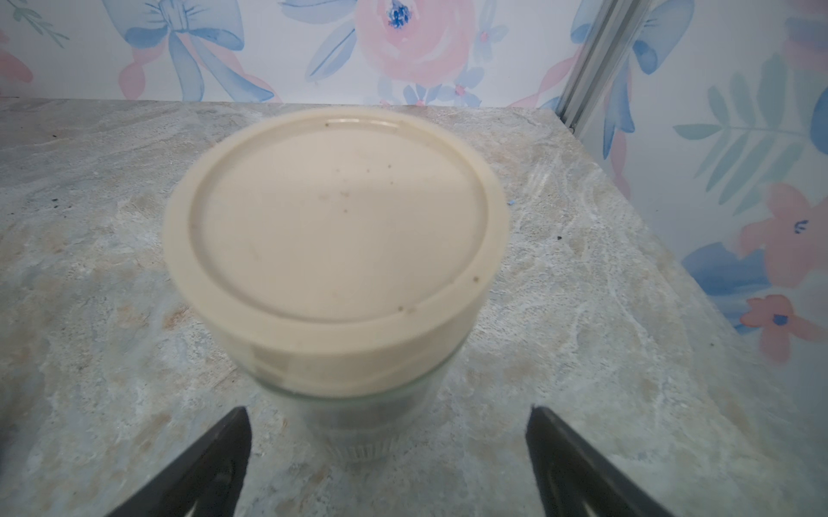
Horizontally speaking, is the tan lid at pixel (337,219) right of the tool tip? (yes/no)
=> no
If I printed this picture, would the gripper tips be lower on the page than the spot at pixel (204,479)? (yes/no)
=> no
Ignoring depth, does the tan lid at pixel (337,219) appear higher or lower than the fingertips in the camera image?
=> higher
